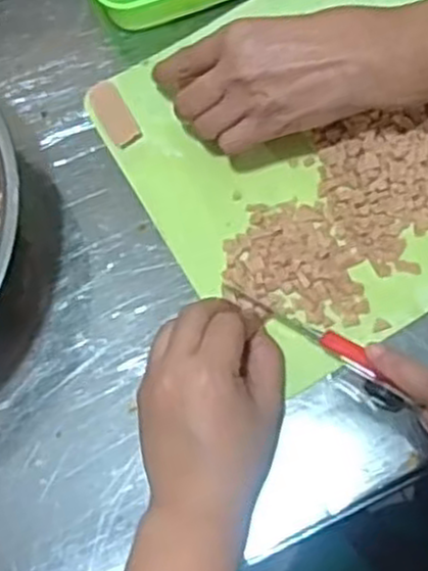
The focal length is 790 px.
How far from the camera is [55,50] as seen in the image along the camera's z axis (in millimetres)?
519

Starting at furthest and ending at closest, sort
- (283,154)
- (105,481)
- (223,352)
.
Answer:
1. (283,154)
2. (105,481)
3. (223,352)

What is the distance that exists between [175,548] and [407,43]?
0.898ft

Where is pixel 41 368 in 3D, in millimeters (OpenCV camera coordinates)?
(-100, 47, 465)

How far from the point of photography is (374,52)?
39.7 cm

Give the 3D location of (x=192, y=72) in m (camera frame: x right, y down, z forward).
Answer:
(-0.012, -0.123, 0.446)

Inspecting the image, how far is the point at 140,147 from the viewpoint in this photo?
49.5 cm

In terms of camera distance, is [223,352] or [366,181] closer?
[223,352]

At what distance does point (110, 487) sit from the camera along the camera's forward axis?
17.49 inches

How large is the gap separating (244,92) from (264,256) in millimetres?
98

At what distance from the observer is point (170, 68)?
46.2 centimetres

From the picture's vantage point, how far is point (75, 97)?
51.1cm

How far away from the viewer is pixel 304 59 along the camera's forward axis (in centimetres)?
40.8

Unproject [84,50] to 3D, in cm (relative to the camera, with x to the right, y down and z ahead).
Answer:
(-8.6, -15.6, 51.7)

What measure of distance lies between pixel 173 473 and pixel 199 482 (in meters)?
0.01

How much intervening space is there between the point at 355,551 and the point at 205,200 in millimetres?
238

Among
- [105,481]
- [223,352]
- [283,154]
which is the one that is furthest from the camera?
[283,154]

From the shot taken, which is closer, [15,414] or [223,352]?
[223,352]

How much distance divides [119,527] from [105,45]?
301 mm

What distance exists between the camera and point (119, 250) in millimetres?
484

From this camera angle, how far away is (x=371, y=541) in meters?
0.51

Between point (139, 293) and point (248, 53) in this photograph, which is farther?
point (139, 293)

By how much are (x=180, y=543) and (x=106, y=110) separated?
265 millimetres
